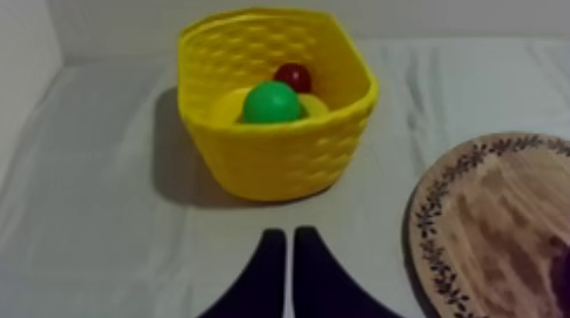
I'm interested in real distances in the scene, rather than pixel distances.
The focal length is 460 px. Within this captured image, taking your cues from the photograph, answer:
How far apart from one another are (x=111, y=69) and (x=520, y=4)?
2.281 ft

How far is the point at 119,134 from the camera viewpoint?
22.39 inches

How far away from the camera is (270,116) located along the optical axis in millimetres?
501

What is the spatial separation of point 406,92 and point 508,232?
10.08 inches

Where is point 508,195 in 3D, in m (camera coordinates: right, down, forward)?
(0.246, 0.042, 0.458)

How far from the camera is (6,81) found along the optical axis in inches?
20.85

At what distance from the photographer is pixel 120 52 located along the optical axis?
2.334 ft

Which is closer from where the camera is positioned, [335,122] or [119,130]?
[335,122]

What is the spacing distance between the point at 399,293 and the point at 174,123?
35.3cm

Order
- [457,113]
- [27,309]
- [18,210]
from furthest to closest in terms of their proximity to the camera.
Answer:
[457,113] → [18,210] → [27,309]

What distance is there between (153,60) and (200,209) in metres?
0.334

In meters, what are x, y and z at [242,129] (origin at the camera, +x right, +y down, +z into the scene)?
(-0.037, -0.025, 0.394)

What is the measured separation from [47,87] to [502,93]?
2.293 feet

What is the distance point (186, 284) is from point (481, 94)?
1.517ft

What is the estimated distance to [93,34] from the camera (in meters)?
0.688

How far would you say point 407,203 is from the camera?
0.465m

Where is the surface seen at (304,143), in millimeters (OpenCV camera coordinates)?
(18, -14, 411)

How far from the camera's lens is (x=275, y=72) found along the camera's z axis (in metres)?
0.603

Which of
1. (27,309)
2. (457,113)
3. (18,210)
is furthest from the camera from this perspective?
(457,113)

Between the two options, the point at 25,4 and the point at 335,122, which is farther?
the point at 25,4

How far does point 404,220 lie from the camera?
0.451 metres

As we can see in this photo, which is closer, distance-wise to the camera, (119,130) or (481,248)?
(481,248)

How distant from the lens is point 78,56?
711 mm
